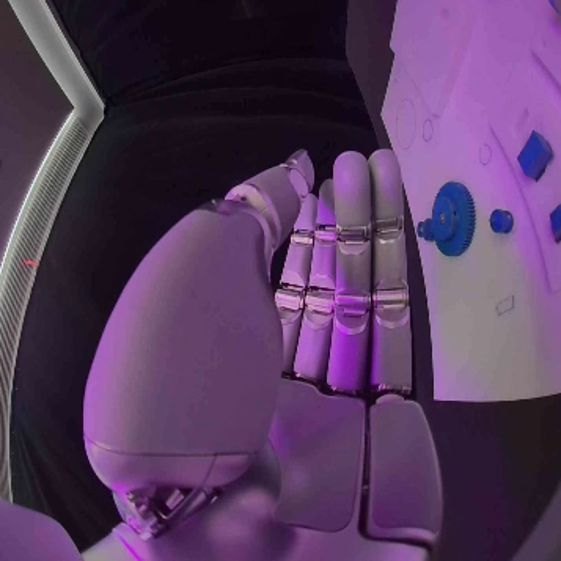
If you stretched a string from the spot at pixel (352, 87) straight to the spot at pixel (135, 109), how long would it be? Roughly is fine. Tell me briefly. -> My estimate is 1260 mm.
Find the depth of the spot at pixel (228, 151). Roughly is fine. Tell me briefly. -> It's roughly 666 mm from the lens.
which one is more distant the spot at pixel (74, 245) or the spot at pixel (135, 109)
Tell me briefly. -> It's the spot at pixel (135, 109).
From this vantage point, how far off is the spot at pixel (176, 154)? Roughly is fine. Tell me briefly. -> It's 718 mm away.
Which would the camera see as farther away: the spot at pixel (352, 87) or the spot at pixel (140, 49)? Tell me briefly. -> That would be the spot at pixel (140, 49).
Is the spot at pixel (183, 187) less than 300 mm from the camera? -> no
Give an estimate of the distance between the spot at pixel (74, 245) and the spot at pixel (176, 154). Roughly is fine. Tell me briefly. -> roughly 629 mm
